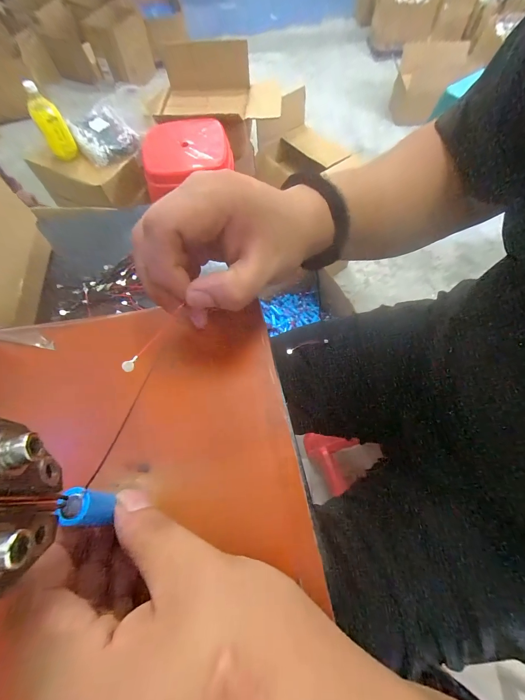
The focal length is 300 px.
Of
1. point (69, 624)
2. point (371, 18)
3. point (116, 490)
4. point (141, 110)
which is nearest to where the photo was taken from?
point (69, 624)

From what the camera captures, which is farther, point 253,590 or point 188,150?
point 188,150

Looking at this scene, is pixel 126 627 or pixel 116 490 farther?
pixel 116 490

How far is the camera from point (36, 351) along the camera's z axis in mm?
204

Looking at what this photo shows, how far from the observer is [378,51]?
1893 millimetres

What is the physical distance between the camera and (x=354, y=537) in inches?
15.20

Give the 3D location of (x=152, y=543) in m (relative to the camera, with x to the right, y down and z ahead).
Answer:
(-0.044, 0.077, 0.119)

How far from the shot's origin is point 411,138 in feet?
0.910

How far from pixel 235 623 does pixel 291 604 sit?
0.88 inches

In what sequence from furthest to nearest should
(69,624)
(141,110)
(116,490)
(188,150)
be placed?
(141,110) > (188,150) > (116,490) > (69,624)

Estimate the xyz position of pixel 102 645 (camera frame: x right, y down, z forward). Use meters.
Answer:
(-0.047, 0.086, 0.087)

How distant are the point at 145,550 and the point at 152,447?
0.071 metres

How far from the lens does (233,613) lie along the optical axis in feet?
0.329

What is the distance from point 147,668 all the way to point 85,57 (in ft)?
8.925

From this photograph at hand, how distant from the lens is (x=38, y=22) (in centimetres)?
160.0

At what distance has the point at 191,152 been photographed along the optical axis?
3.050 ft

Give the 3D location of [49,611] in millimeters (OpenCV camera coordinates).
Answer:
(-67, 82, 94)

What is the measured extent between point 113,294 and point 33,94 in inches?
36.56

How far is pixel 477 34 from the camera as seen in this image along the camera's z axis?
1.606 meters

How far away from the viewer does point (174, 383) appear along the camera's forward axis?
0.201 m

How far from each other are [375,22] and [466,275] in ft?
6.549

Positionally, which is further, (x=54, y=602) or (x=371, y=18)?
(x=371, y=18)

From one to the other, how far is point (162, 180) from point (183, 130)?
183 millimetres
